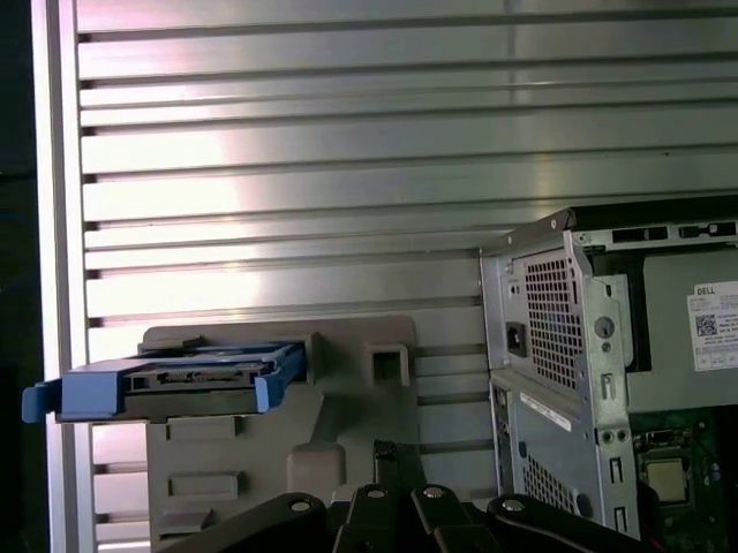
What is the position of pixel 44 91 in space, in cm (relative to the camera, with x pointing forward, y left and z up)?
(37.5, 27.0, 15.9)

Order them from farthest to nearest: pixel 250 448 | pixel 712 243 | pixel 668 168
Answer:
pixel 668 168
pixel 250 448
pixel 712 243

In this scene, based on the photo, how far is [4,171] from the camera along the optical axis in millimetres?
1178

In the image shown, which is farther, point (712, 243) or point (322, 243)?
point (322, 243)

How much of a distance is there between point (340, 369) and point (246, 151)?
0.196 m

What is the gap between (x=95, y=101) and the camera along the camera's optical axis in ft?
1.236

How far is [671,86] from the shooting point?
389 mm

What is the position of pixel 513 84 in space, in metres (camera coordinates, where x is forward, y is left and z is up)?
(0.386, -0.123, 0.168)

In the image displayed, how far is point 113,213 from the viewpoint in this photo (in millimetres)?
375

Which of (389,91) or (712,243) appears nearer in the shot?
(712,243)

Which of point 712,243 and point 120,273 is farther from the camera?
point 120,273

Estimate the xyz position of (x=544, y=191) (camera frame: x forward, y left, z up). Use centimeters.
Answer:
(38.3, -14.8, 7.6)

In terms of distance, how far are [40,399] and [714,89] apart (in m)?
0.534

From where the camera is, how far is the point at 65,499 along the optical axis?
1.200 feet

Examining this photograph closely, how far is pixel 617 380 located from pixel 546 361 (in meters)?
0.086

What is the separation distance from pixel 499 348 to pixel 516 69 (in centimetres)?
23.6

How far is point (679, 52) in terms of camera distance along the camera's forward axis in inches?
15.36

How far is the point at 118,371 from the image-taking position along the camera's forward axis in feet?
0.710

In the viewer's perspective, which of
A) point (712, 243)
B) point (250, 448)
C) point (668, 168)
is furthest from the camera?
point (668, 168)

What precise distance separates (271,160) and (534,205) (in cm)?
22.3

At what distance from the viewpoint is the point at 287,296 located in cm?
37.6

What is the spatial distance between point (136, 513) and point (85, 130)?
1.044 ft

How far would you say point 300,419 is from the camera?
363mm
